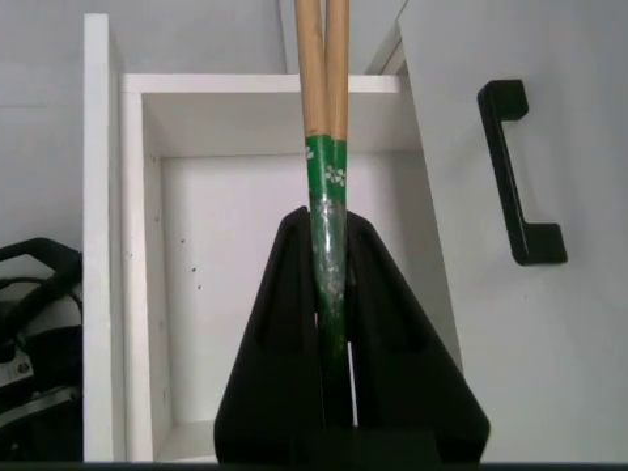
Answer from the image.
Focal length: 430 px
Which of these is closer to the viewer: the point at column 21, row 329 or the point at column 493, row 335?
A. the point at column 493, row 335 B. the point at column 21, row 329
A

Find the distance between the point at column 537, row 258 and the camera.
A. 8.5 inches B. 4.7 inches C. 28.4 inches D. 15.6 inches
A

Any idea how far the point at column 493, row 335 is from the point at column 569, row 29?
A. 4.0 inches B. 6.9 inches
B

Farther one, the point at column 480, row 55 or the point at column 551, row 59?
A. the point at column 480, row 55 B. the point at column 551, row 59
A

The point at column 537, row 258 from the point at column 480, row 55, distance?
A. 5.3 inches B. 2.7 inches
A

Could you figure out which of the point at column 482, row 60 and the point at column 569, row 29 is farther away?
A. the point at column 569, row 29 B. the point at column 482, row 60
B

